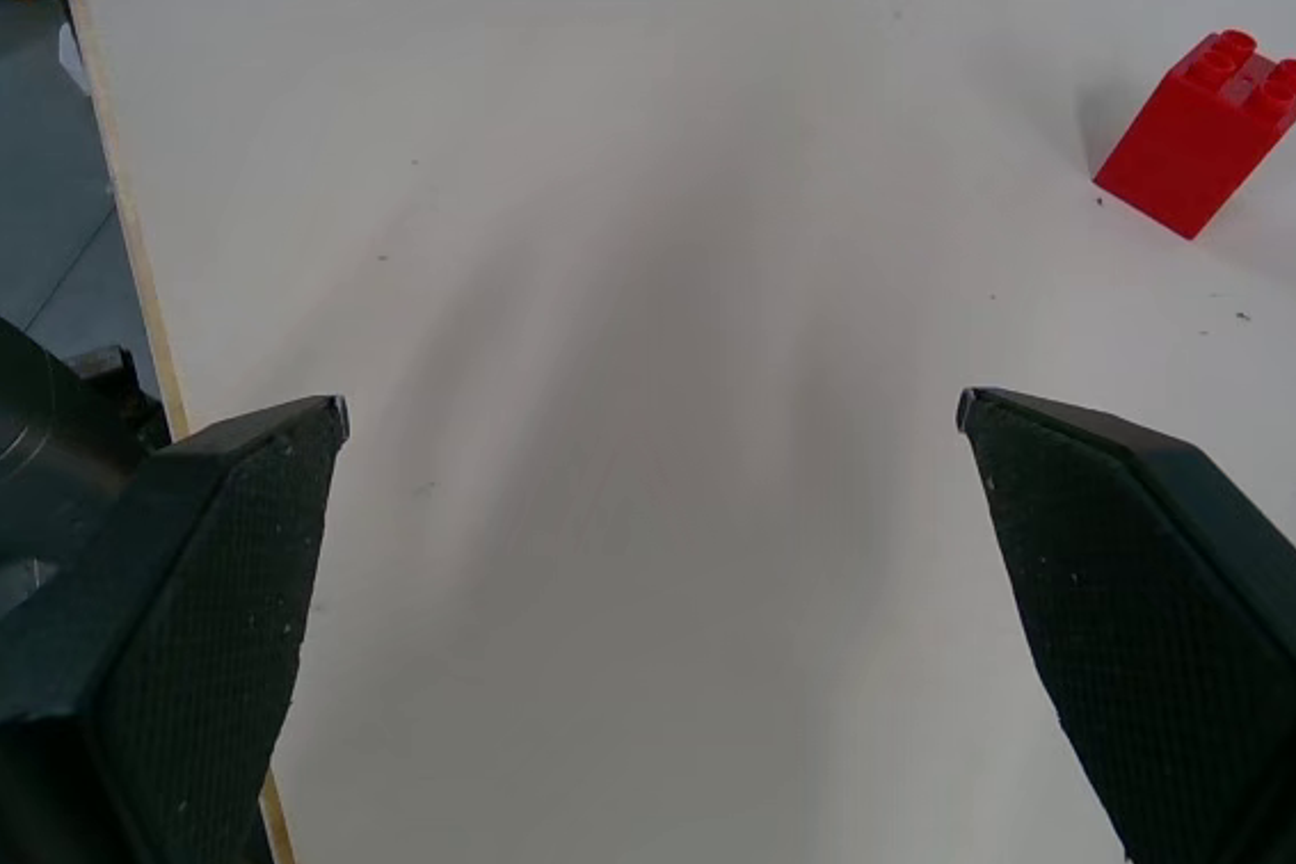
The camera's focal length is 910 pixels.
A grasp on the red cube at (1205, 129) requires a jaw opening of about 1.2 inches.
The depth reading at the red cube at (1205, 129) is 8.8 inches.
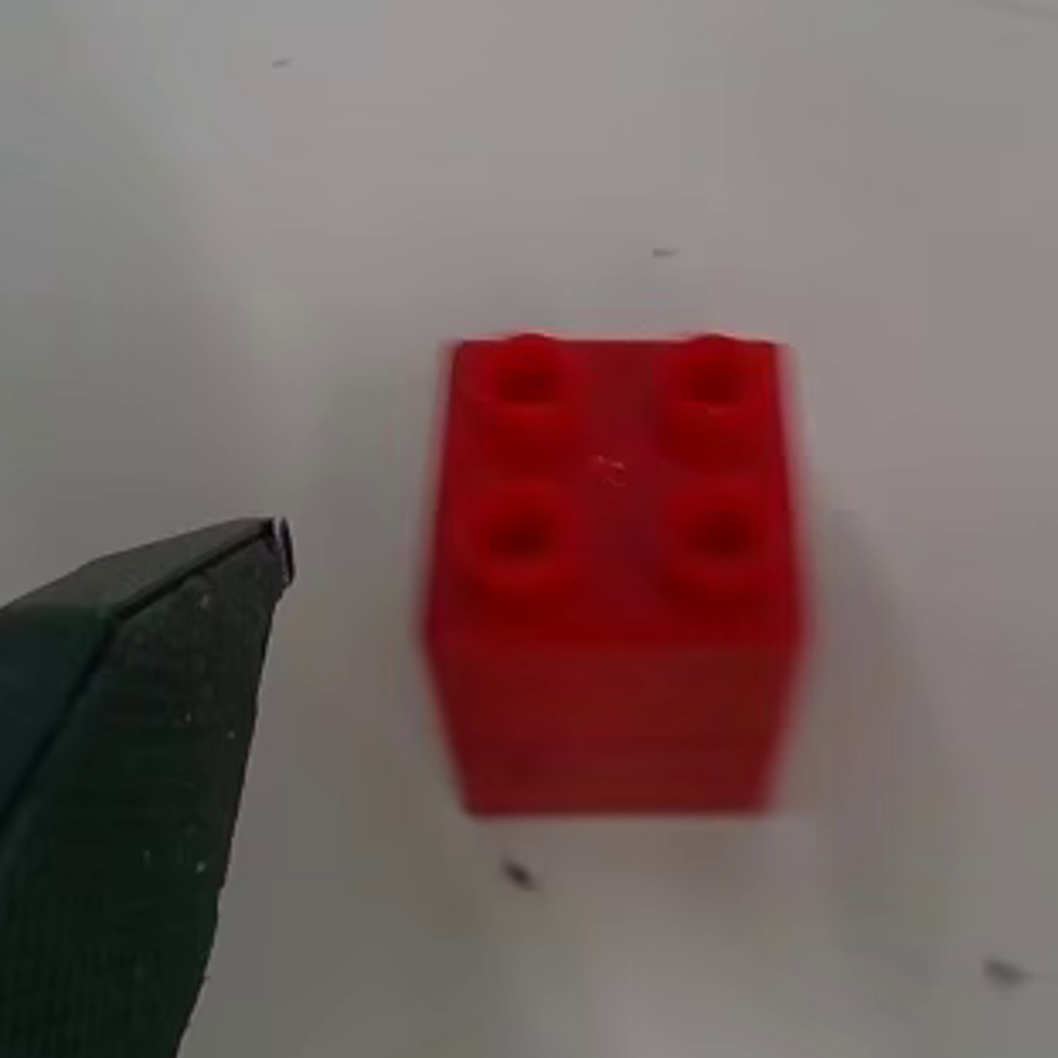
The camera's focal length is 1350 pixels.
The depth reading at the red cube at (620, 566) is 4.5 inches.
